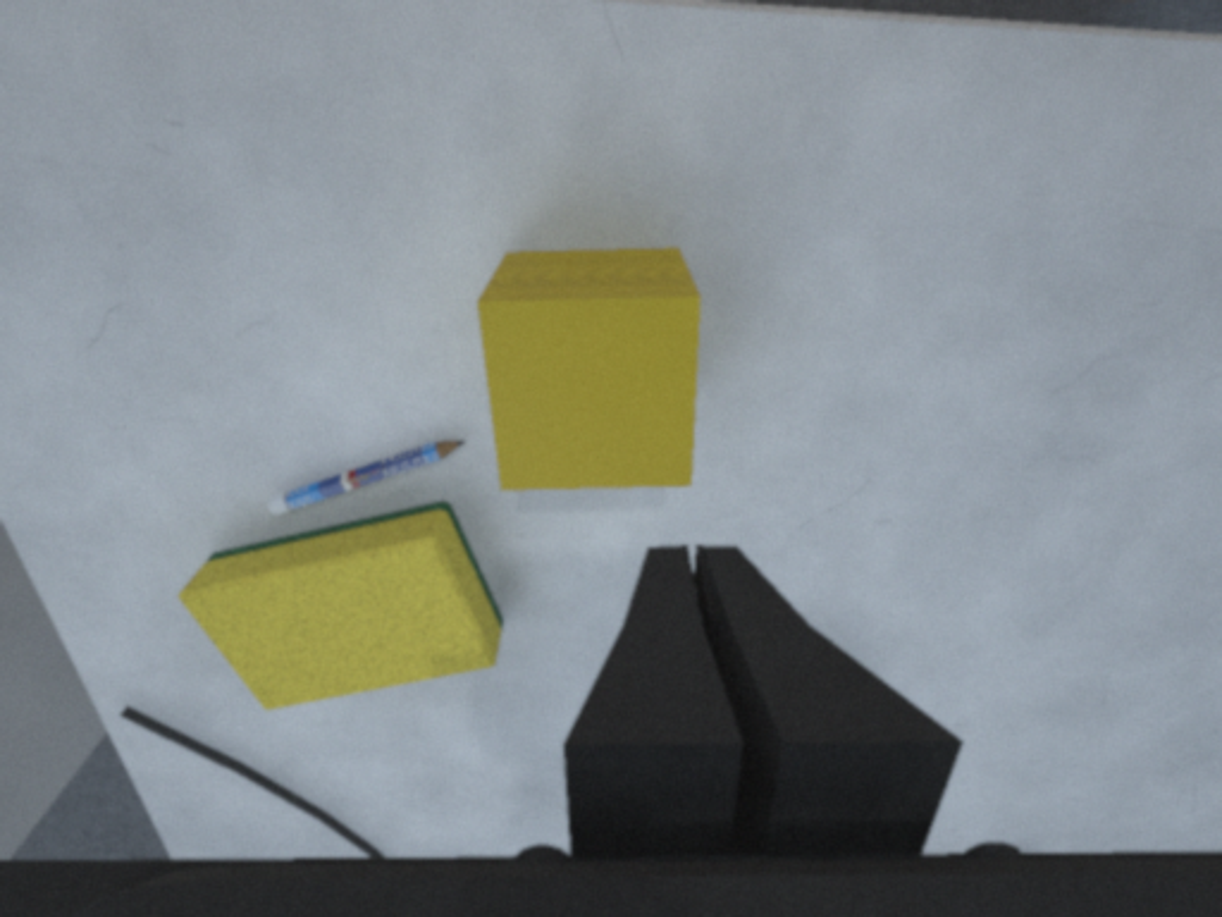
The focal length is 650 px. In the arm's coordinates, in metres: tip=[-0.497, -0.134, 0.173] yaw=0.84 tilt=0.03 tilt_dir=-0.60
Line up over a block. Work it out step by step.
Block: at (593, 368)
Spot straight below the gripper: (651, 362)
Error right in the image ≈ -0.016 m
Error up in the image ≈ -0.001 m
Image right, in the arm's axes = (cos(yaw), sin(yaw)) = (cos(0.84), sin(0.84)) = (0.667, 0.745)
Image up, in the arm's axes = (-sin(yaw), cos(yaw)) = (-0.745, 0.667)
Move = error right × image right + error up × image up = -0.016 × (0.667, 0.745) + (-0.001) × (-0.745, 0.667) = (-0.010, -0.013) m
Target = tip + move = (-0.497, -0.134) + (-0.010, -0.013) = (-0.507, -0.147) m
Distance to move = √((-0.010)² + (-0.013)²) = 0.016 m
Lined up to begin with (within 0.02 m)? 0.016 < 0.02, so yes
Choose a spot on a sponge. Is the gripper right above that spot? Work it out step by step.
Sponge: at (349, 607)
Spot straight below the gripper: (651, 362)
Error right in the image ≈ -0.118 m
Error up in the image ≈ -0.117 m
Image right, in the arm's axes = (cos(yaw), sin(yaw)) = (cos(0.84), sin(0.84)) = (0.667, 0.745)
Image up, in the arm's axes = (-sin(yaw), cos(yaw)) = (-0.745, 0.667)
Move = error right × image right + error up × image up = -0.118 × (0.667, 0.745) + (-0.117) × (-0.745, 0.667) = (0.008, -0.166) m
Target = tip + move = (-0.497, -0.134) + (0.008, -0.166) = (-0.489, -0.300) m
Distance to move = √(0.008² + (-0.166)²) = 0.166 m
Lined up (within 0.02 m)? 0.166 ≥ 0.02, so no
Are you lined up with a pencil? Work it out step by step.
Pencil: at (361, 476)
Spot straight below the gripper: (651, 362)
Error right in the image ≈ -0.110 m
Error up in the image ≈ -0.066 m
Image right, in the arm's axes = (cos(yaw), sin(yaw)) = (cos(0.84), sin(0.84)) = (0.667, 0.745)
Image up, in the arm's axes = (-sin(yaw), cos(yaw)) = (-0.745, 0.667)
Move = error right × image right + error up × image up = -0.110 × (0.667, 0.745) + (-0.066) × (-0.745, 0.667) = (-0.024, -0.126) m
Target = tip + move = (-0.497, -0.134) + (-0.024, -0.126) = (-0.521, -0.260) m
Distance to move = √((-0.024)² + (-0.126)²) = 0.128 m
Lined up (within 0.02 m)? 0.128 ≥ 0.02, so no
